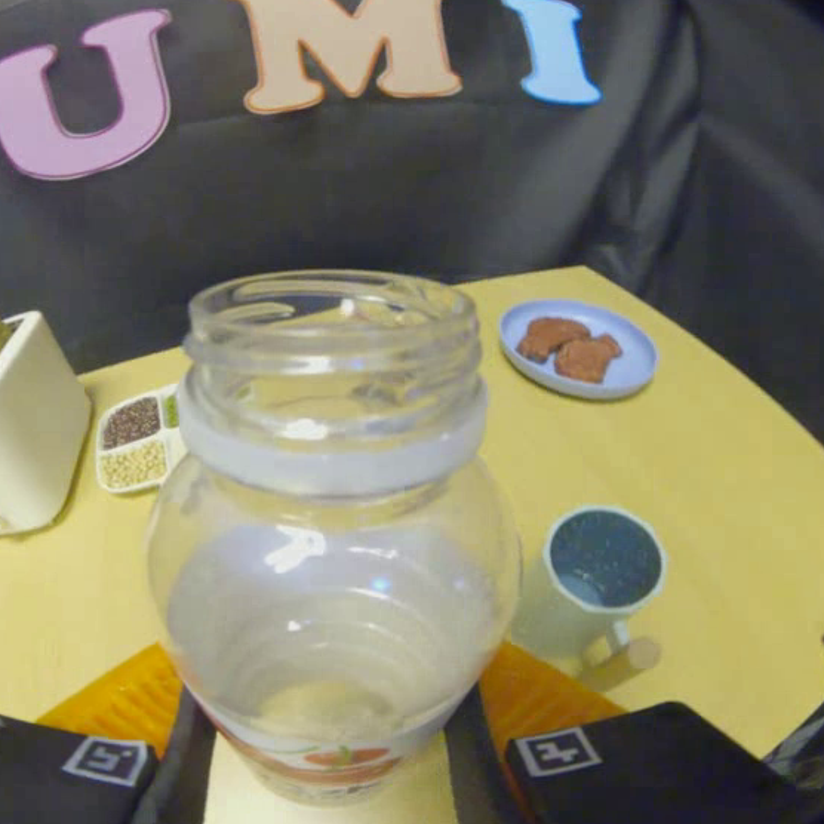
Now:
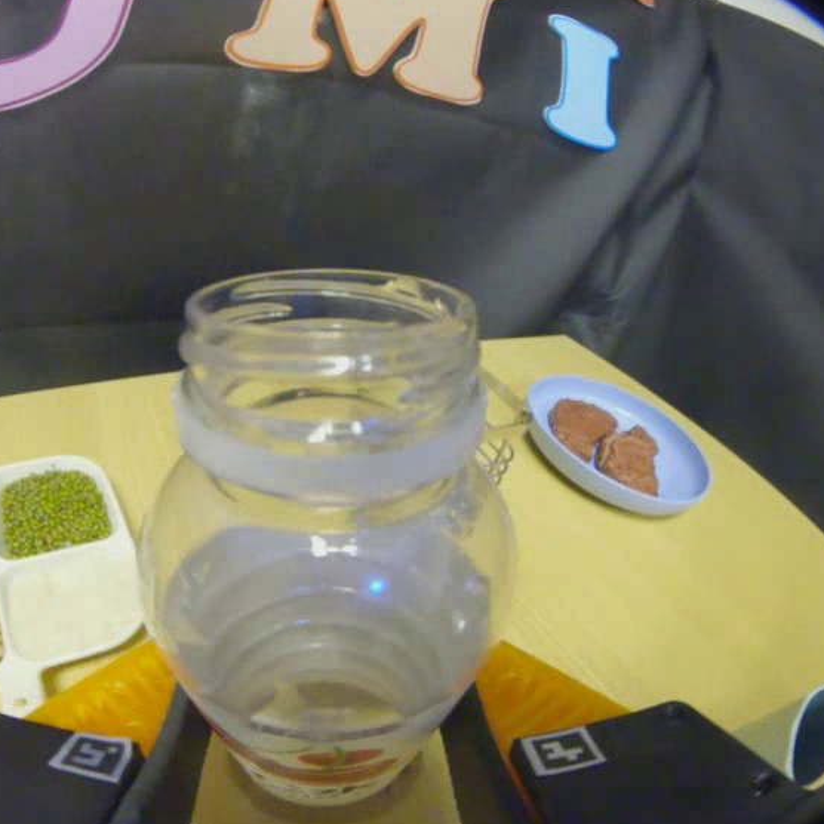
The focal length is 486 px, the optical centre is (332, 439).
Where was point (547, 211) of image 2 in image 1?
[549, 164]
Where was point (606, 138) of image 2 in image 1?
[589, 93]
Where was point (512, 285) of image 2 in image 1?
[528, 232]
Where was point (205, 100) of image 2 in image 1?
[246, 138]
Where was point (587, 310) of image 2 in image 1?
[612, 242]
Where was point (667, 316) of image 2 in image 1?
[704, 241]
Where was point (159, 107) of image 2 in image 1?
[217, 152]
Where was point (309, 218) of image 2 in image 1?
[347, 207]
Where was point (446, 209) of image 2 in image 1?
[455, 180]
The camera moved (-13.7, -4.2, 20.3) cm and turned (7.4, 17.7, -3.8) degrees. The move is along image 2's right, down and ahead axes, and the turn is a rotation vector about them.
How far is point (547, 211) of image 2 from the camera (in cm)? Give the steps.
Match in image 1: (549, 164)
Lens distortion: too large to triangulate
Depth by eye ≈ 59.2 cm
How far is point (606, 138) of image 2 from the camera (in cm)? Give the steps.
Match in image 1: (589, 93)
Lens distortion: too large to triangulate
Depth by eye ≈ 53.8 cm
